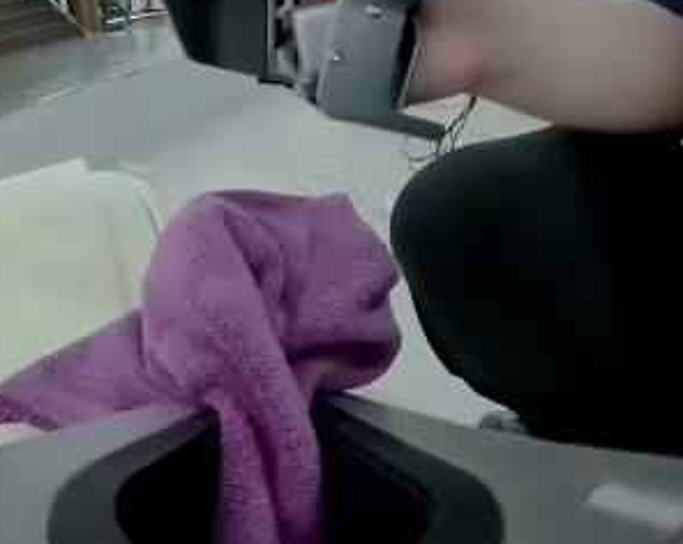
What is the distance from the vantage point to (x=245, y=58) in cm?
13.8

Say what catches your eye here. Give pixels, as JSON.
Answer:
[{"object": "purple cloth", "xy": [266, 326]}]

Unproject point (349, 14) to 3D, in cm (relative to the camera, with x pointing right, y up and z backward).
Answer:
(0.6, 9.4, -10.9)

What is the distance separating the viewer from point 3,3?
146.6cm

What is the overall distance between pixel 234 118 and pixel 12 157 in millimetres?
889

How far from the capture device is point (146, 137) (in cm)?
108.1

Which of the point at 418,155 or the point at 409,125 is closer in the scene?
the point at 409,125

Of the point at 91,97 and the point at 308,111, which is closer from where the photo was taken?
the point at 91,97

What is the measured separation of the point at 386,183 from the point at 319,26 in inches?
37.23

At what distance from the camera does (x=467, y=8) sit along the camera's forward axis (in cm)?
12.2

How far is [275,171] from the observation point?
1.023 metres

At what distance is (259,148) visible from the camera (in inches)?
44.61

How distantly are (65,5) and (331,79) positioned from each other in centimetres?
386.8

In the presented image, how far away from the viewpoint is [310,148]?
1.161 metres

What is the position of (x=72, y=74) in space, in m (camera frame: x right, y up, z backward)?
(-0.941, 0.692, -0.881)

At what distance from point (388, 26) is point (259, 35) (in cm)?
5.8

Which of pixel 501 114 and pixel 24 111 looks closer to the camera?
pixel 24 111

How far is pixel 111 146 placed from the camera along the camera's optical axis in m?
0.959
